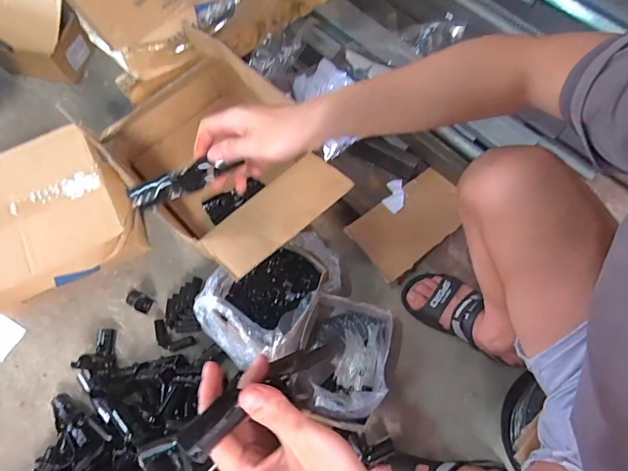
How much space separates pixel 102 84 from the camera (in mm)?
1056

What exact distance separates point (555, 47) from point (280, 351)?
1.882ft

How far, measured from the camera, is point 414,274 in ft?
2.728

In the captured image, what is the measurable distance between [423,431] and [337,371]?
18.9 cm

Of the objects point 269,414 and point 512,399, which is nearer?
point 269,414

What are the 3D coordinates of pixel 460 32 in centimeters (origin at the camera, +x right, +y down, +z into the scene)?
(29.3, -40.4, 81.9)

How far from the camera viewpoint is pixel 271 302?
0.824 metres

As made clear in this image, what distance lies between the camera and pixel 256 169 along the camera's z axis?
0.486m

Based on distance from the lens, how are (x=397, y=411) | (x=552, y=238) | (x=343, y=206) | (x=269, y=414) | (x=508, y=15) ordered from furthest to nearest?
(x=508, y=15)
(x=343, y=206)
(x=397, y=411)
(x=552, y=238)
(x=269, y=414)

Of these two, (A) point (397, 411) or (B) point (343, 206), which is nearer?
(A) point (397, 411)

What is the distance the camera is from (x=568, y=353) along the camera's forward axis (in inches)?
19.65

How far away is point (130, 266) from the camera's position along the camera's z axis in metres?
0.883

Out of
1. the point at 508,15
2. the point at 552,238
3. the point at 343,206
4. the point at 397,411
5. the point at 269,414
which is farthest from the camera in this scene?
the point at 508,15

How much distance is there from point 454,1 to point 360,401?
96.2cm

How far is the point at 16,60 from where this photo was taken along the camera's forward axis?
3.403ft

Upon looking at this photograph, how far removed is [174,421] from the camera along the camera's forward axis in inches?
26.80

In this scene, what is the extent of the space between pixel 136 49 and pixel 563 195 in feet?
2.460

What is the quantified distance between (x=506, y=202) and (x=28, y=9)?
42.06 inches

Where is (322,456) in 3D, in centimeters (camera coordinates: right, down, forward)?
(0.6, 14.5, 26.9)

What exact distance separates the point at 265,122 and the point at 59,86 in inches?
36.45

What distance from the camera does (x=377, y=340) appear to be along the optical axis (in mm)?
765

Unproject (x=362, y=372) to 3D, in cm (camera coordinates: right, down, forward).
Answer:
(9.1, 25.7, 76.7)

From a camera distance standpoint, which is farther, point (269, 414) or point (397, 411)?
point (397, 411)
